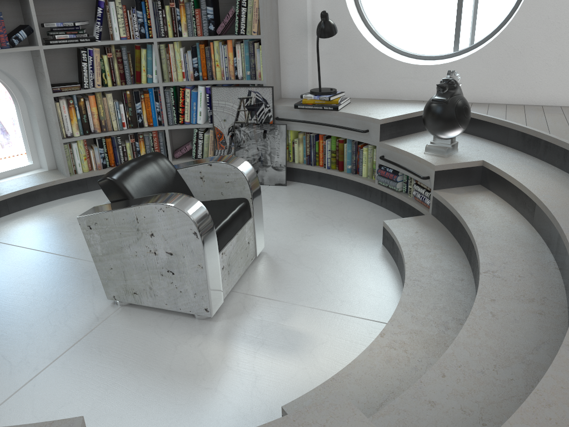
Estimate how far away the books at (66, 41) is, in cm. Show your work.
Endpoints: (43, 42), (95, 38)
Real size ≈ 44.5 cm
Size in the image = √((95 - 43)² + (42 - 38)²) = 52 px
Focal length ≈ 490 px
Depth = focal length × real size / size in the image = 490 × 44.5 / 52 = 419.3 cm
